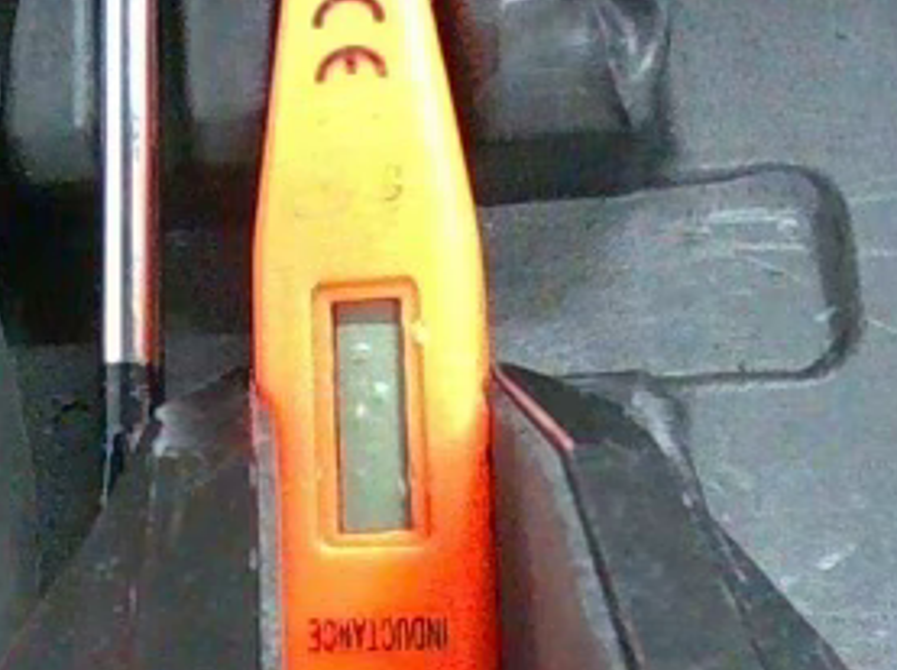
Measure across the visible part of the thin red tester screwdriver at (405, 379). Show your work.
Physical span ~ 1.7 cm
Opposite edges: (253, 385), (489, 376)
Span in pixels = sqrt((489 - 253)**2 + (385 - 376)**2) = 236 px
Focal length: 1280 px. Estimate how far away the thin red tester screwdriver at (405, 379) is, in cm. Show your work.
Distance from the camera = focal length * physical span / span in pixels = 1280 * 1.7 / 236 = 9.2 cm
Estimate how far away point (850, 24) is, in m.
0.110
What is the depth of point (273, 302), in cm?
9.1
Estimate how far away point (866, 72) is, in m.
0.109
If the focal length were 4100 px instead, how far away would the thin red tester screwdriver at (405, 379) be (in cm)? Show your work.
Distance from the camera = focal length * physical span / span in pixels = 4100 * 1.7 / 236 = 29.5 cm
